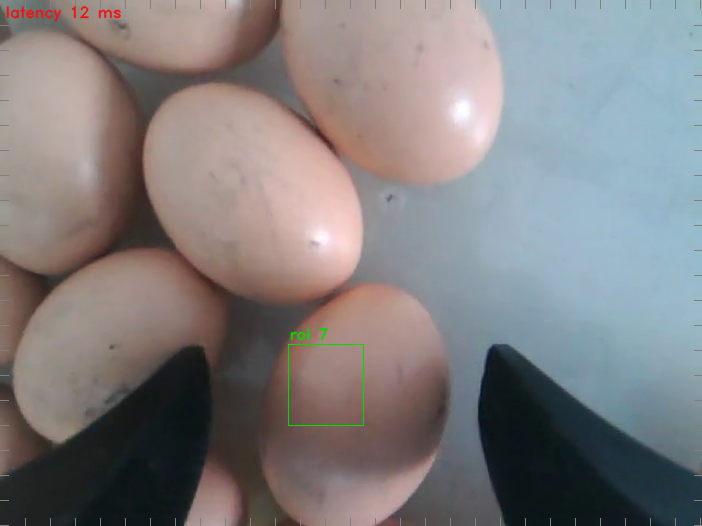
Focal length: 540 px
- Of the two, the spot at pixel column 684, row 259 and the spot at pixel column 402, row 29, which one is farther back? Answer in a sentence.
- The more distant is the spot at pixel column 684, row 259.
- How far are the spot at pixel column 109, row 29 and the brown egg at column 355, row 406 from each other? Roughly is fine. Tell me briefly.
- Close to 9 cm.
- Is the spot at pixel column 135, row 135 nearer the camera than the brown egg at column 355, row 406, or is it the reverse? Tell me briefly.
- Closer: the brown egg at column 355, row 406
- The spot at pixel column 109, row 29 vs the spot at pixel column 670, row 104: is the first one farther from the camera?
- No
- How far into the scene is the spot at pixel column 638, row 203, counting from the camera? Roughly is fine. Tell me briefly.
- 14 cm, roughly.
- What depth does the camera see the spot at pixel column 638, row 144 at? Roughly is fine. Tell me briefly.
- Maybe 14 cm.
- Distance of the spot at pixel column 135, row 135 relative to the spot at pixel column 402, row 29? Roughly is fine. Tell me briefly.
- Around 7 cm, point to point.
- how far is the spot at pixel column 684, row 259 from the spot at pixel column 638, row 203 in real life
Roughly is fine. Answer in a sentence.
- The distance is about 2 cm.
